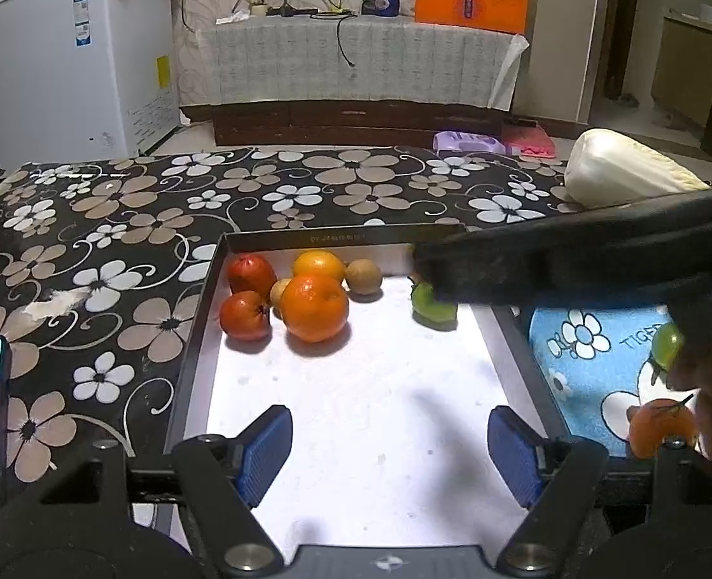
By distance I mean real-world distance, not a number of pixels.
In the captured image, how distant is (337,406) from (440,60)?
5.350 ft

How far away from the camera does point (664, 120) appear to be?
2.66m

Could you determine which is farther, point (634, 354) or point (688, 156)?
point (688, 156)

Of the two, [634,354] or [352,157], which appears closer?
[634,354]

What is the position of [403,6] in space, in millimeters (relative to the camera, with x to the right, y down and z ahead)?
(179, -1194, 1742)

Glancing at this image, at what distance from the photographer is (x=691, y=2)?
2346mm

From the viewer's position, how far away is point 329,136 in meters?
1.80

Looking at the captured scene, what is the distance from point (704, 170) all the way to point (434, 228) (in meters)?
2.46

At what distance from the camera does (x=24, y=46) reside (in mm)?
1349

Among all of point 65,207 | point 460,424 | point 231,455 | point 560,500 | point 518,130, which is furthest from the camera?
point 518,130

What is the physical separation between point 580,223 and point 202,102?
93.07 inches

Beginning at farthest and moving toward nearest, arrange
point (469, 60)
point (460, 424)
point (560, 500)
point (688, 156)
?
point (688, 156) → point (469, 60) → point (460, 424) → point (560, 500)

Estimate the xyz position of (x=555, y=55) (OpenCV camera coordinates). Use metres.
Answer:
(0.887, -1.081, 1.843)

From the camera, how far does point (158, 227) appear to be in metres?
0.42

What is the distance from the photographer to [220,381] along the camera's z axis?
0.877 feet

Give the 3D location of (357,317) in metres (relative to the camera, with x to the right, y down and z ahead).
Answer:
(0.001, 0.018, 0.311)

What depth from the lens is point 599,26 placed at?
5.651 ft

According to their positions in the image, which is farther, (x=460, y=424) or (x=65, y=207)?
(x=65, y=207)

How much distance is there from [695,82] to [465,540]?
11.052 ft

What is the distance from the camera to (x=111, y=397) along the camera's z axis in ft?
0.85

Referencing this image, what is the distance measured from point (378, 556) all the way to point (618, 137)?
47.7cm

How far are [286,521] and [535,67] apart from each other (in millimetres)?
2195

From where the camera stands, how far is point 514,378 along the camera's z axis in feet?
0.80
